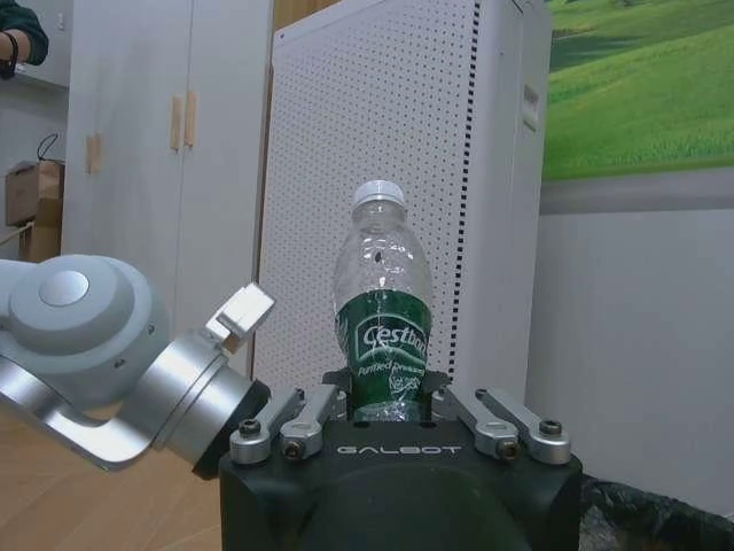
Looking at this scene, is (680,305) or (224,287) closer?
(680,305)

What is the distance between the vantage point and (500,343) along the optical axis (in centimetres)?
79.9

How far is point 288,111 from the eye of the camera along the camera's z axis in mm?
1003

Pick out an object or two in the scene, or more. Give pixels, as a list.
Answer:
- green-labelled bottle (383, 320)

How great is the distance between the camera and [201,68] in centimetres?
132.5

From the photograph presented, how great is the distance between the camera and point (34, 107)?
2237 mm

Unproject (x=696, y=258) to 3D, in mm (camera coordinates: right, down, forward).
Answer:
(708, -40, 935)

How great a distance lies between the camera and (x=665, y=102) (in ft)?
3.211

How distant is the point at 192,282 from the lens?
1319 mm

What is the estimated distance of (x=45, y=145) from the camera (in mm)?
2280

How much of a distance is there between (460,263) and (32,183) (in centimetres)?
213.7

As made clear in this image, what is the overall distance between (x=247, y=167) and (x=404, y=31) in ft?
1.751

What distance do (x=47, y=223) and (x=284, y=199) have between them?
164.6 centimetres

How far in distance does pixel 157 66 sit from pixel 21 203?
1.134 metres

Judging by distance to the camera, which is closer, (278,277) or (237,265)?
(278,277)

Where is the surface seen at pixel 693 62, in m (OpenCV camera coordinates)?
(0.711, -0.459, 0.949)

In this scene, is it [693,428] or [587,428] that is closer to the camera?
[693,428]

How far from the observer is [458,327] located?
2.362 ft
